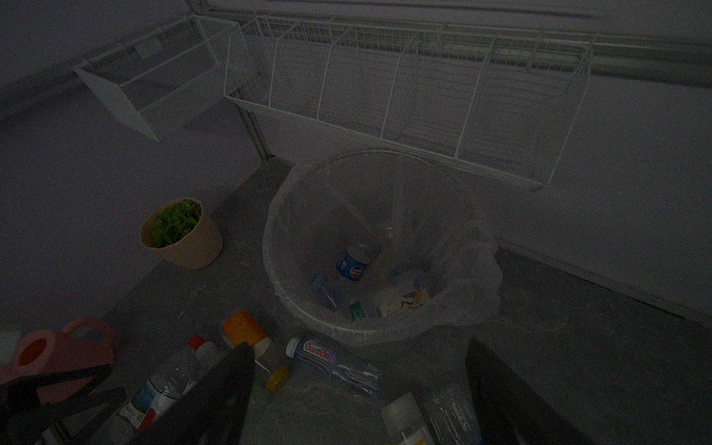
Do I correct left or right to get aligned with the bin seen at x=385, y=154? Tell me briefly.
Right.
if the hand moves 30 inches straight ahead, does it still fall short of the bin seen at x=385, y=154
No.
